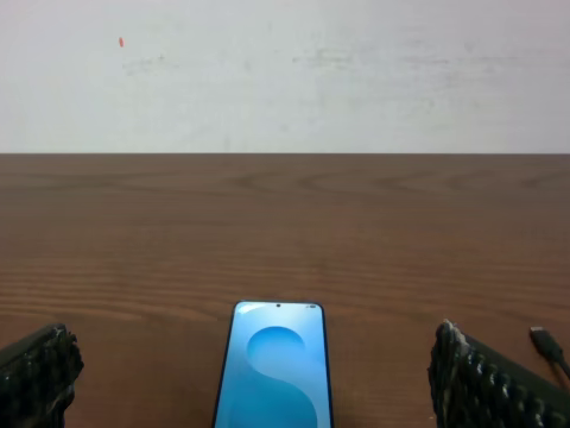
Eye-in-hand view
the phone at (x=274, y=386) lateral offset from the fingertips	1.2 cm right
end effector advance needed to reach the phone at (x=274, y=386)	10.9 cm
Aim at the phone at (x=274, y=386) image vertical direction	down
